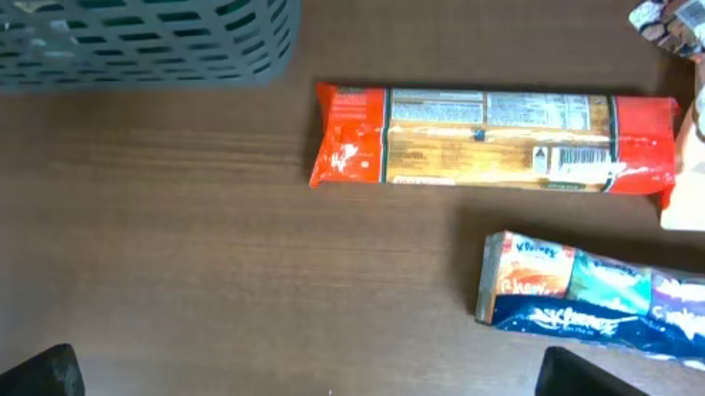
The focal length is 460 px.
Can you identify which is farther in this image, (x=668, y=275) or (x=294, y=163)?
(x=294, y=163)

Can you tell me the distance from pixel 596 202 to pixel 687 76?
5.54 inches

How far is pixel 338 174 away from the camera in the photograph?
0.398 metres

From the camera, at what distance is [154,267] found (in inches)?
16.13

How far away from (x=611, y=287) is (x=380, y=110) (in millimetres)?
215

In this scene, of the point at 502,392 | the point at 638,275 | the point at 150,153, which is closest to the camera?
the point at 638,275

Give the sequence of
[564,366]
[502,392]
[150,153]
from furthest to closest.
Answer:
1. [150,153]
2. [502,392]
3. [564,366]

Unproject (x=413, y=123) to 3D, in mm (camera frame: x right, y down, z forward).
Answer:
(50, -62, 390)

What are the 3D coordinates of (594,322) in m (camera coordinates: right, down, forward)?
(0.169, 0.088, 0.340)

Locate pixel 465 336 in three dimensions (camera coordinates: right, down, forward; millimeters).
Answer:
(94, 118, 400)

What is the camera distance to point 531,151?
0.387 m

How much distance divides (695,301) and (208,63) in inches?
15.23

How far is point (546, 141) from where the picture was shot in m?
0.387

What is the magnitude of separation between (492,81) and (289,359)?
0.307 m

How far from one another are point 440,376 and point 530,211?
0.161 meters

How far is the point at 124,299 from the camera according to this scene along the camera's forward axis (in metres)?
0.406

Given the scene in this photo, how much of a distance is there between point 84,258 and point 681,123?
1.770 ft

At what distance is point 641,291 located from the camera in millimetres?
340

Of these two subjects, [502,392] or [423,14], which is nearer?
[502,392]

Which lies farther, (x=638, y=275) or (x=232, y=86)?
(x=232, y=86)

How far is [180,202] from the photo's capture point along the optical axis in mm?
418

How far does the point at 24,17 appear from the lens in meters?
0.251

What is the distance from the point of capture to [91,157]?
425 millimetres
